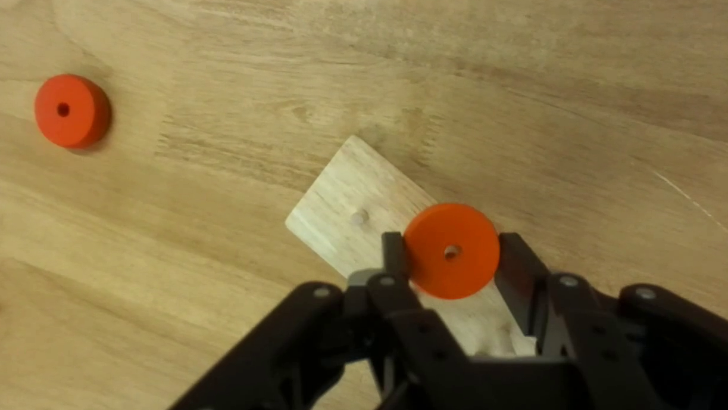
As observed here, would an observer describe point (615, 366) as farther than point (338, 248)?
No

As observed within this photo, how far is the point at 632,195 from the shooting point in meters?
0.187

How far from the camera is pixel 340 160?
202mm

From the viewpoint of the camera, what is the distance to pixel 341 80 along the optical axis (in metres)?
0.209

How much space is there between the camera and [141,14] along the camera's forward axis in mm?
225

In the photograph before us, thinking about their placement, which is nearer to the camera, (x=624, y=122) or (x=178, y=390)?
(x=624, y=122)

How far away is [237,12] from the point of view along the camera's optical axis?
0.216 metres

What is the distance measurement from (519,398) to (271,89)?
179 millimetres

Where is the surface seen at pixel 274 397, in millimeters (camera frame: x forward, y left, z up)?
(85, 17, -38)

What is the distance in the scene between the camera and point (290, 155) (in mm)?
215

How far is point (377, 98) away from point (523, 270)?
0.353ft

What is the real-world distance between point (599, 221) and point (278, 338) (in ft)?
0.507

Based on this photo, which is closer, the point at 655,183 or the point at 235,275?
the point at 655,183

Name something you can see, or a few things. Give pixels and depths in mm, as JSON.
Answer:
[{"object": "orange disc", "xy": [464, 277], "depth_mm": 163}]

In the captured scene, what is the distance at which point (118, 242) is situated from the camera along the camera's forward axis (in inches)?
9.23

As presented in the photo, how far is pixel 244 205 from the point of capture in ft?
0.724

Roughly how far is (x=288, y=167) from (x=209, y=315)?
0.289 feet

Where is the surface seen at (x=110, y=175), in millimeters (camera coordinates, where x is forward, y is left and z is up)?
(233, 134, 16)
